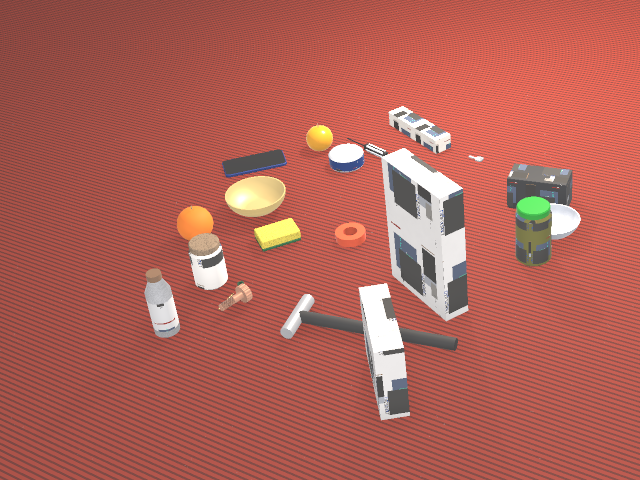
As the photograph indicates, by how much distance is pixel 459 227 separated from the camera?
1970 millimetres

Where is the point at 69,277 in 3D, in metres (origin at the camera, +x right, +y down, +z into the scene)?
(-0.550, 0.082, 2.339)

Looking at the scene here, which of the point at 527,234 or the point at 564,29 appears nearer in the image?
the point at 527,234

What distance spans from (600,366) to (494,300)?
0.882ft

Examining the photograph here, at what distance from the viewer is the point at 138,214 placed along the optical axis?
2517 millimetres

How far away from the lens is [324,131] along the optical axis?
2.63 metres

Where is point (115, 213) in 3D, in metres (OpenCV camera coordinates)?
(-0.486, -0.063, 2.532)

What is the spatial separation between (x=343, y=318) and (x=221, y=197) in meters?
0.59

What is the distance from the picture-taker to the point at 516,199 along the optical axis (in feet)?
7.69

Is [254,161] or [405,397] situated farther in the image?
[254,161]

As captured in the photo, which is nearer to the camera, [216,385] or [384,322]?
[384,322]

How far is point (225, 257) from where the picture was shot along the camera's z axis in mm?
2334

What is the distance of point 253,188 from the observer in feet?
8.25

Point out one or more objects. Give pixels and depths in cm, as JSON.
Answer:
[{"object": "box", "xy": [426, 232], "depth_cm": 200.2}, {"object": "phone", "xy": [254, 163], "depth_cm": 263.2}]

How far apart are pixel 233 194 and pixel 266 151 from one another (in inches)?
9.43

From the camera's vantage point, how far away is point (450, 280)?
6.643 ft

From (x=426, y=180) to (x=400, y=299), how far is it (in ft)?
0.97

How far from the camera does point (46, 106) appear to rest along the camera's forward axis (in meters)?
3.04
